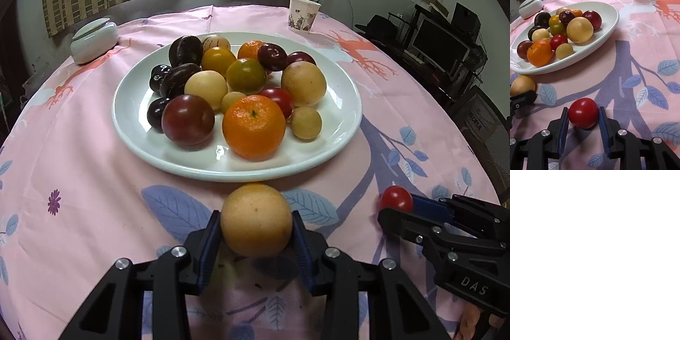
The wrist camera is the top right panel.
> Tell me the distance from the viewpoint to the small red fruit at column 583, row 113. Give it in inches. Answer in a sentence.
Relative to the camera, the small red fruit at column 583, row 113 sits at a depth of 4.3 in.
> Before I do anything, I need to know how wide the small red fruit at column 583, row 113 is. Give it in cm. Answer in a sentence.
The true width of the small red fruit at column 583, row 113 is 3.2 cm.
